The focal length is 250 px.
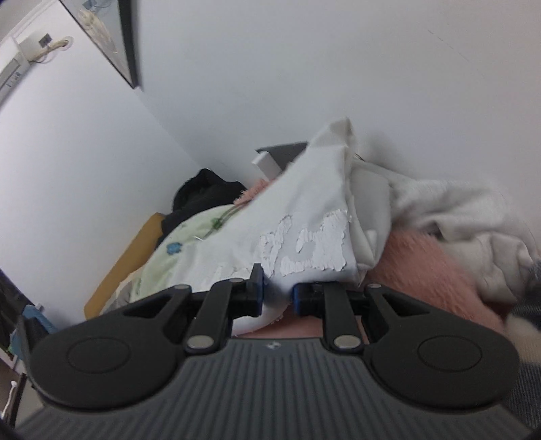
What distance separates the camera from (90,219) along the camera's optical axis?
1.17m

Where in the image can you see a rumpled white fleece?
(456, 210)

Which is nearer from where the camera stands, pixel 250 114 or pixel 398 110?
pixel 398 110

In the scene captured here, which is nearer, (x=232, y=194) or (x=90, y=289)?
(x=232, y=194)

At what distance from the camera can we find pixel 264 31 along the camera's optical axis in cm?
26.1

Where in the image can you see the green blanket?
(176, 257)

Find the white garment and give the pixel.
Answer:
(304, 202)

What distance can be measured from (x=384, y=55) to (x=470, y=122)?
99 mm

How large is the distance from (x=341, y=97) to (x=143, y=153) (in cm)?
129.6

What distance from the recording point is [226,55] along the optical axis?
36.0 cm

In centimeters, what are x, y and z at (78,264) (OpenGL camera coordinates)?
(-119.0, -32.6, -115.4)

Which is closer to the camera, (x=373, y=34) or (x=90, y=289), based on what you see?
(x=373, y=34)

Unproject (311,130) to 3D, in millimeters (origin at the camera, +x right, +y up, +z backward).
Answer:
(55, 121, -367)

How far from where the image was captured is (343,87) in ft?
0.83

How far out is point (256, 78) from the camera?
0.36 m

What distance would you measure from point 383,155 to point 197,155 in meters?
1.05

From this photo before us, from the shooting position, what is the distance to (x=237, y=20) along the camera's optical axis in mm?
270

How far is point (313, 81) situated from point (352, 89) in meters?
0.06

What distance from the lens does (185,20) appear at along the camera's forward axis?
33.4 centimetres

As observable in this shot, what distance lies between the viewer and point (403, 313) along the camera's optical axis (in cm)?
7.4
